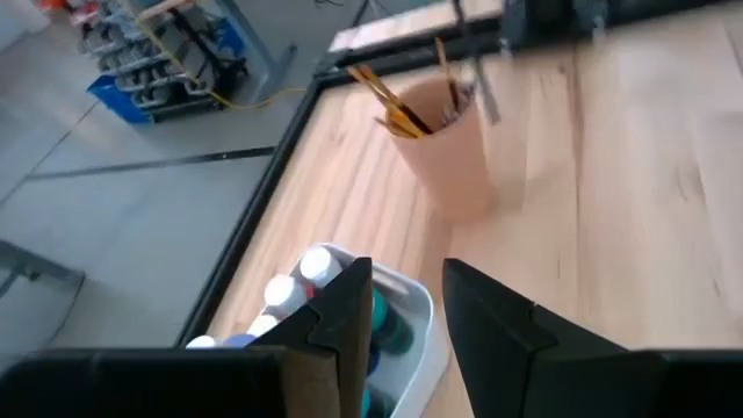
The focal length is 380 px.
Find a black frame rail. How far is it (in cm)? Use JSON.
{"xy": [535, 24], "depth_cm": 47.7}
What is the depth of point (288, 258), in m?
0.46
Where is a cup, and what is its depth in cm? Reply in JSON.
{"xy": [442, 156], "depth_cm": 30.4}
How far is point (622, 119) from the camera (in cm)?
37.7
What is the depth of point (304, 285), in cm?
30.1
